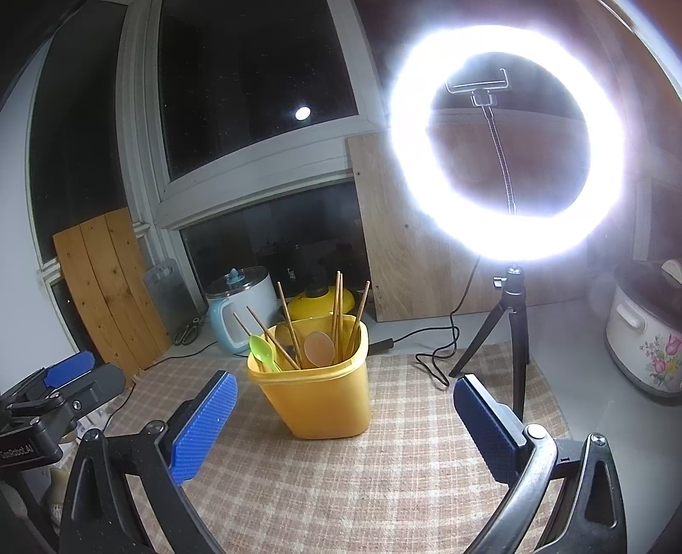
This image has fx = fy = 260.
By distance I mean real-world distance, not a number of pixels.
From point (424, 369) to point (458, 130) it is 18.6 inches.
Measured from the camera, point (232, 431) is 14.3 inches away.
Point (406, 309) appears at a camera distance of 22.5 inches.
